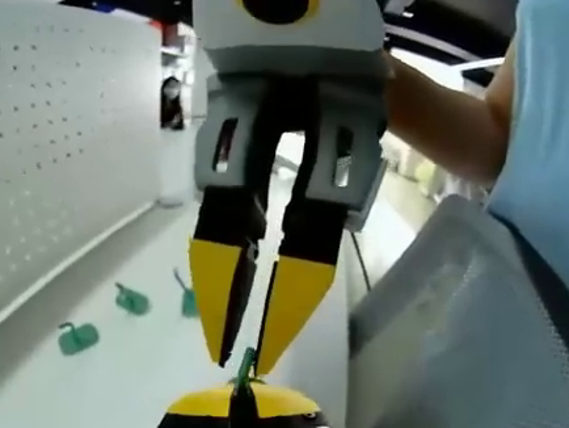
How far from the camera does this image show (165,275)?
12.80 inches

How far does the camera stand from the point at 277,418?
0.221ft

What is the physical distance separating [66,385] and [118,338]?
0.075 metres

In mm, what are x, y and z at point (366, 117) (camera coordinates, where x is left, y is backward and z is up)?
(-35, -109, 41)

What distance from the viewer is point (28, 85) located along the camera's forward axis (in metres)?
0.191

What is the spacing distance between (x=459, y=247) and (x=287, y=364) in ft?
0.631

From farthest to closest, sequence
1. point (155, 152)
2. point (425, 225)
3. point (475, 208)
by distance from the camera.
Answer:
1. point (155, 152)
2. point (425, 225)
3. point (475, 208)

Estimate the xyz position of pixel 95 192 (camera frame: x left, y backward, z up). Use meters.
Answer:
(0.283, -0.351, 0.043)

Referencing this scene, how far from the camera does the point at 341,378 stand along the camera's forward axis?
218mm

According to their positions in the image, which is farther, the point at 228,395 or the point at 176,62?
the point at 176,62

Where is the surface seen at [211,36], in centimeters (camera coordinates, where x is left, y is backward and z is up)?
(2.6, -9.7, 7.6)

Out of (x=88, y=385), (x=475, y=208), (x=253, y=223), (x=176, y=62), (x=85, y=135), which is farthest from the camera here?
(x=176, y=62)

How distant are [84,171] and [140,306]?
221mm

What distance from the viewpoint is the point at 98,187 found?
35.9cm

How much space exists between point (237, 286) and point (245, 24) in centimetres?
10.1

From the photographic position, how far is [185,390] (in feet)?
0.600

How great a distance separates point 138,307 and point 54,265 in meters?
0.157

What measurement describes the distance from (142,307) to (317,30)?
11.50 inches

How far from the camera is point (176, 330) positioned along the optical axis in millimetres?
244

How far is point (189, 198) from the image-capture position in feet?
1.888

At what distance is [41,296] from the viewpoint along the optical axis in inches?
9.23

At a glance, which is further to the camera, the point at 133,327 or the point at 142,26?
the point at 142,26

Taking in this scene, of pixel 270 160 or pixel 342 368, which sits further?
pixel 342 368
